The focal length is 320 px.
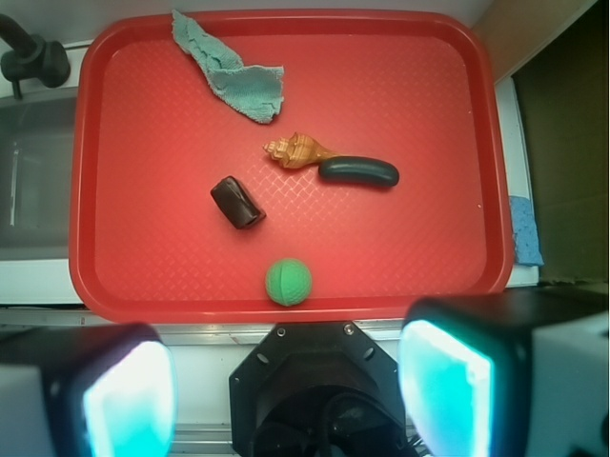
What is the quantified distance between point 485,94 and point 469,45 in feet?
0.187

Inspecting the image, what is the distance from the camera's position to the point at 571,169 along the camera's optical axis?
264 mm

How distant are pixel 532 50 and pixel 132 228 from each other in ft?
1.300

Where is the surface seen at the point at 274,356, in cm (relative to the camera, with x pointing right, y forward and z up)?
(-1.3, 26.8, -10.6)

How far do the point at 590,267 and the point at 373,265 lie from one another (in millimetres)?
191

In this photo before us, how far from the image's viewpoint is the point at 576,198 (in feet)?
0.858

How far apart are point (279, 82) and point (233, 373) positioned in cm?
25.5

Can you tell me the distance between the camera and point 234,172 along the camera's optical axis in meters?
0.297

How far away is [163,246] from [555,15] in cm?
38.7

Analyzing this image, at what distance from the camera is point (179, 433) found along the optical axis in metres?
0.278

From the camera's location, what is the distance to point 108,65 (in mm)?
305

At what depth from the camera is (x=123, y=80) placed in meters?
0.304

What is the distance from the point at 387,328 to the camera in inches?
11.38

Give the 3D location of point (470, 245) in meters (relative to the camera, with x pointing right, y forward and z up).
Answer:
(0.176, 0.300, -0.012)

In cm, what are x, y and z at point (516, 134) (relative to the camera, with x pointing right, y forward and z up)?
(23.9, 31.5, 10.4)

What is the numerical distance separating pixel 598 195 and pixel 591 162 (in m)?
0.029

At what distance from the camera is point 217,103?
30.3 centimetres

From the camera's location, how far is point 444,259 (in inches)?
11.73
